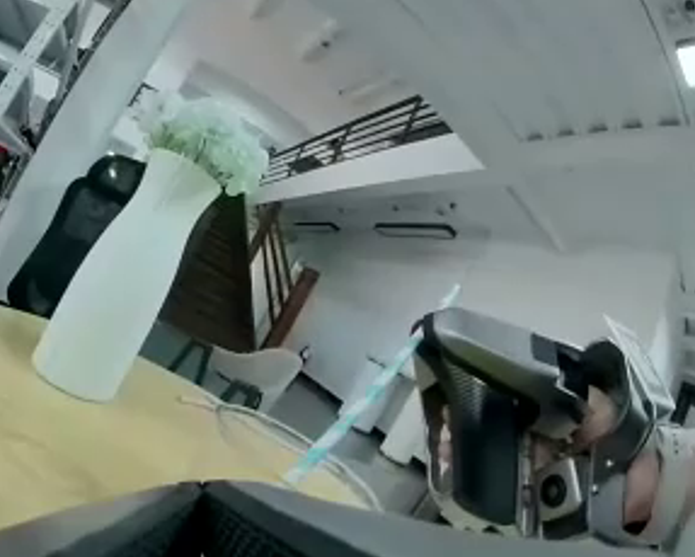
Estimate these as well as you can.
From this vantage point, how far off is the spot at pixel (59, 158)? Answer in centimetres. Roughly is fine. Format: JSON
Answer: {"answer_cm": 114}
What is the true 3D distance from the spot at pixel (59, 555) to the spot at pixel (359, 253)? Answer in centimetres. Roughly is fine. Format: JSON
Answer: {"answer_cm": 575}
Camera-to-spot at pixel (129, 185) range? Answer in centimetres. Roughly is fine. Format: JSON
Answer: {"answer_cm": 111}
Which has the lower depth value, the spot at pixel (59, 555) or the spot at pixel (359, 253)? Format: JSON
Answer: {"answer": "spot at pixel (59, 555)"}
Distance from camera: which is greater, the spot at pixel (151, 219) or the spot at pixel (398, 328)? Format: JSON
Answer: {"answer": "spot at pixel (398, 328)"}
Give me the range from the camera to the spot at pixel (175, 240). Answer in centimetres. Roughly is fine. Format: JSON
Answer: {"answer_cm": 31}
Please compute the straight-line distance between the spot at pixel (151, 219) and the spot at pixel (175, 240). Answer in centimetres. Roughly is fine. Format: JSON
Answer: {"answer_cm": 3}
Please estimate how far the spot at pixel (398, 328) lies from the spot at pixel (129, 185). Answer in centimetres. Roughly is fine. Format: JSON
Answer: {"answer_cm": 390}
